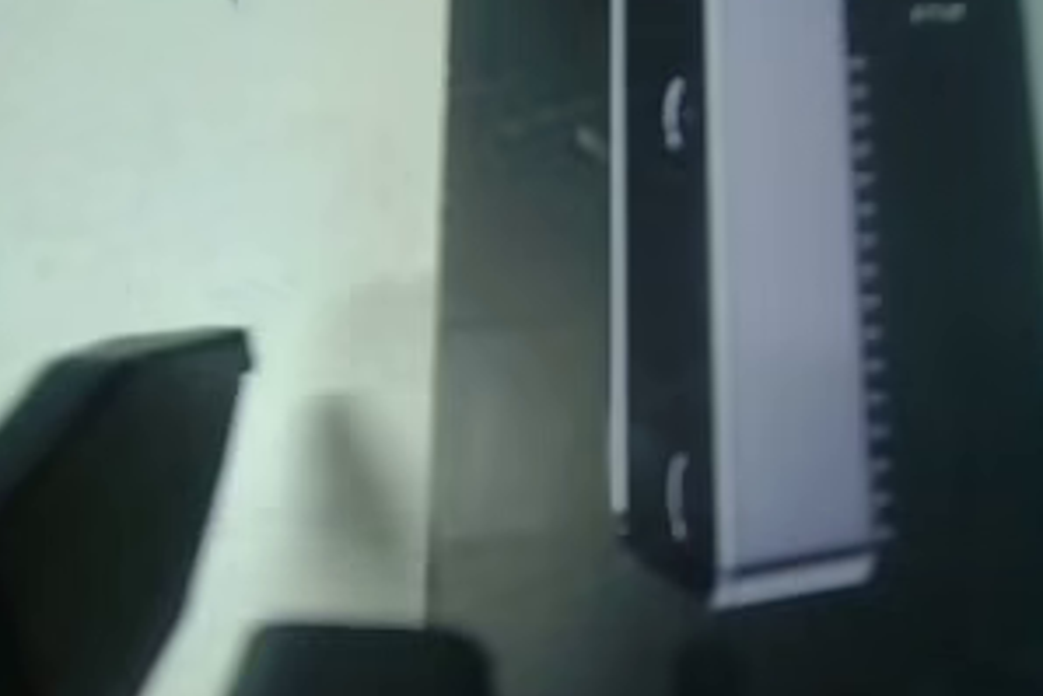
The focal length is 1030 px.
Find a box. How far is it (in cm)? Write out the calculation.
Position in the image: (750, 407)
Endpoints: (447, 206), (1029, 152)
Apparent size = √((1029 - 447)² + (206 - 152)²) = 584 px
Real size ≈ 5.5 cm
Distance = focal length · real size / apparent size = 1030 · 5.5 / 584 = 9.7 cm
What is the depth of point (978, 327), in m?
0.091
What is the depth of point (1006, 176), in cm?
9.5
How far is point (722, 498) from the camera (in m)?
0.087
